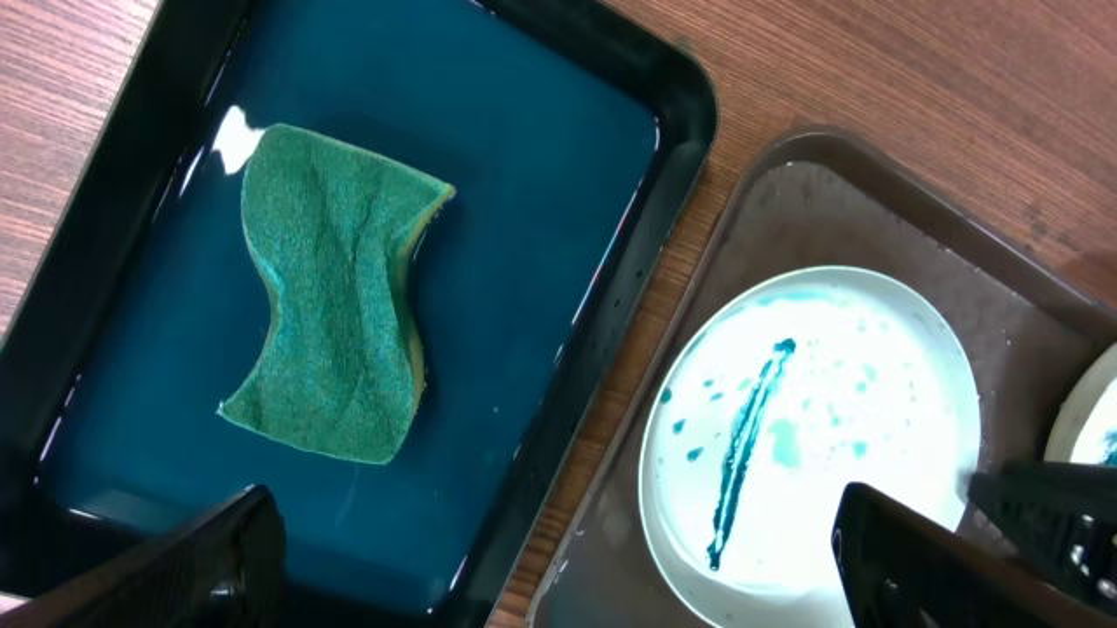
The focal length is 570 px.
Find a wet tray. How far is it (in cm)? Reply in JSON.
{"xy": [529, 98], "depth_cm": 24.0}
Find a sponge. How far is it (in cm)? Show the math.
Pixel: (339, 206)
Edge pixels: (308, 450), (354, 146)
Apparent span = √((354 − 308)² + (450 − 146)²) = 307 px
Physical span ≈ 11.0 cm
Distance = focal length × physical span ÷ apparent span = 570 × 11.0 ÷ 307 = 20.4 cm
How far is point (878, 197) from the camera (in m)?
0.280
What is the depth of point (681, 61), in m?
0.215
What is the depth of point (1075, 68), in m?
0.305
